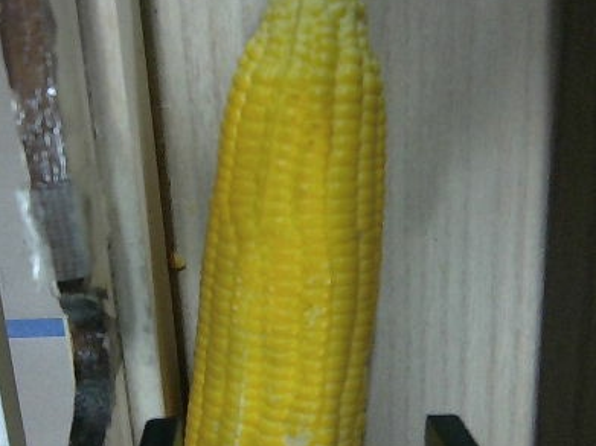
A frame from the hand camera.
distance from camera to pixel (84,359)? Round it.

7 inches

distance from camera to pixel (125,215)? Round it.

7 inches

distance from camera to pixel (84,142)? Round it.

6 inches

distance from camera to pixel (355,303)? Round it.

7 inches

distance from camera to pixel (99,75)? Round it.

6 inches

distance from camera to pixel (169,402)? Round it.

8 inches

